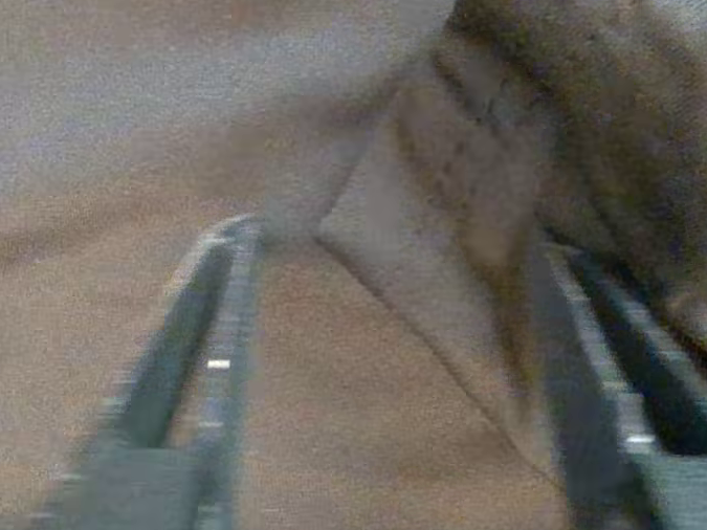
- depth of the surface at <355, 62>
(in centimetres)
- The surface at <355, 62> sits about 11.8 cm away.
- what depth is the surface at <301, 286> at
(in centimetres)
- The surface at <301, 286> sits about 13.5 cm away.
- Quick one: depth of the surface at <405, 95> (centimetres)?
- About 11.7 cm.
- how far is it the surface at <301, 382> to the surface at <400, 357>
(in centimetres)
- About 2.1 cm apart.
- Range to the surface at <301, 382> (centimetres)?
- Looks like 14.2 cm.
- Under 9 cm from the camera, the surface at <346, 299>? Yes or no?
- no
